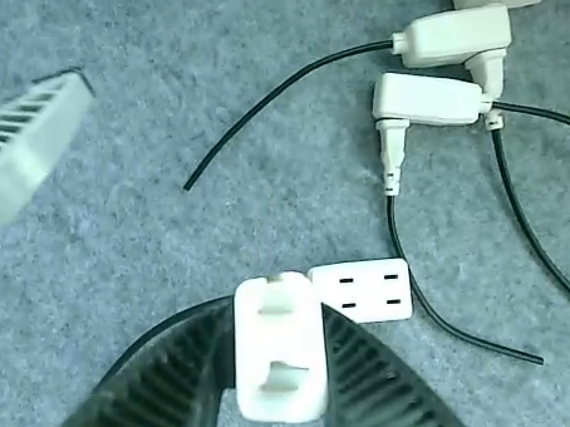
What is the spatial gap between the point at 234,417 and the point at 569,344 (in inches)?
7.05

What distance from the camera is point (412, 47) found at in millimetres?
275

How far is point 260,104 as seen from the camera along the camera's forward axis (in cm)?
28.9

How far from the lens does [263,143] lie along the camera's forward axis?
0.29 metres

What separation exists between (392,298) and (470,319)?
0.172ft

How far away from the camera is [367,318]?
0.27 m

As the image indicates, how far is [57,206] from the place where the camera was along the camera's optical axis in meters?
0.28

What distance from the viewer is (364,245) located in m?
0.29

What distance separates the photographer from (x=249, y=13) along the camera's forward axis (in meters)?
0.29

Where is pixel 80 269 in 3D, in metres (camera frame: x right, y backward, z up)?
(-0.101, -0.283, -0.028)

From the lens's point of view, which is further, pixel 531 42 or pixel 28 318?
pixel 531 42

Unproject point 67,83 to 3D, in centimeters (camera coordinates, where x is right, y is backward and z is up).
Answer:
(-5.9, -15.5, 3.5)

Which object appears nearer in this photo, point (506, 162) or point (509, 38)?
point (509, 38)

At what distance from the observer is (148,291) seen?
0.28 meters

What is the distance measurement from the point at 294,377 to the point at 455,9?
0.26 m

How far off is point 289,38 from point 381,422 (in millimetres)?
241

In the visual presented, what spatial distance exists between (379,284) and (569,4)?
18.8cm

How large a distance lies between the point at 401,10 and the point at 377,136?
6.9cm

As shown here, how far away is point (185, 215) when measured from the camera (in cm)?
28.7

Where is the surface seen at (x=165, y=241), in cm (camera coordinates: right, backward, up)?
(-6.0, -28.6, -1.4)
